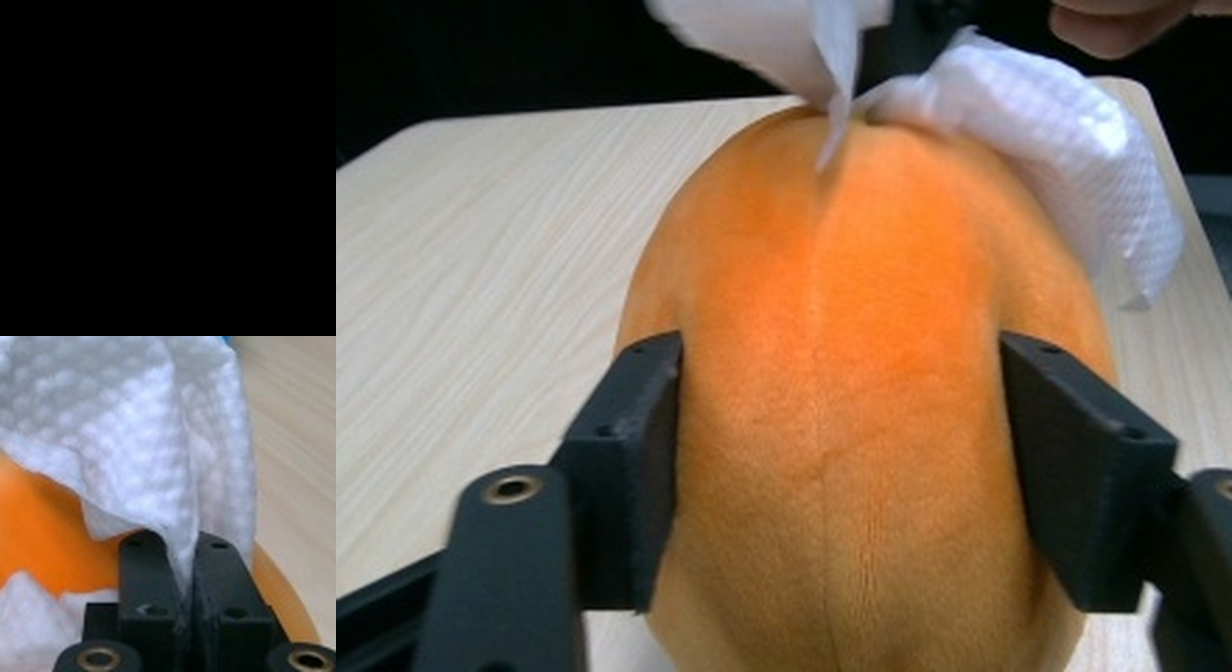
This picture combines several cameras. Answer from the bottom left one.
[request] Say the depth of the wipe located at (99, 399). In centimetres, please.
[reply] 9.9 cm
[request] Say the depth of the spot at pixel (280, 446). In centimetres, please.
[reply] 33.5 cm
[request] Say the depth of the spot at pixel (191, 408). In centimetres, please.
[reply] 12.4 cm
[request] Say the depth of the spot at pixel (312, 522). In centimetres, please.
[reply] 28.9 cm
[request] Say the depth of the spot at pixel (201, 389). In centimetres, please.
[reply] 12.3 cm
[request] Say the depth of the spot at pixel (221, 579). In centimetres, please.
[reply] 8.6 cm
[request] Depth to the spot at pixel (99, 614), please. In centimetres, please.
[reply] 8.5 cm
